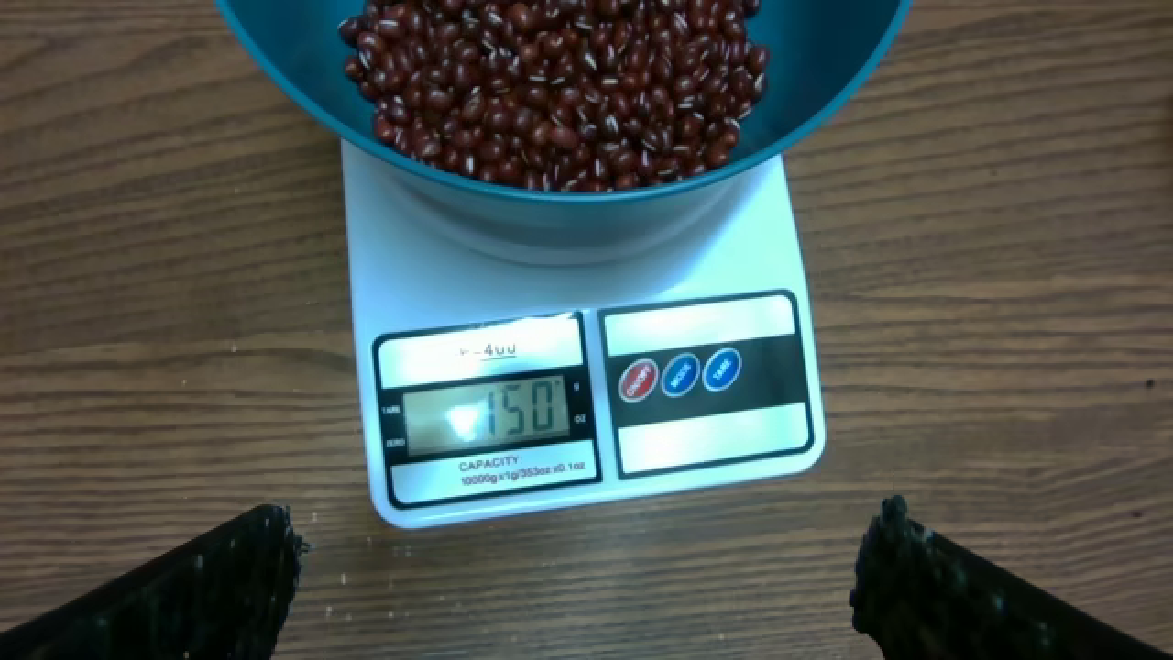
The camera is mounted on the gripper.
the location of the display at (x=490, y=413) relative to the white scale at (x=589, y=384), in camera left/right, up/down, forward/back: 32 mm to the left, 9 mm down and 3 mm back
Measured against the bowl at (x=829, y=37), the white scale at (x=589, y=384) falls to the left in the image.
The vertical direction in the picture that takes the white scale at (x=589, y=384) to the bowl at (x=829, y=37) is up.
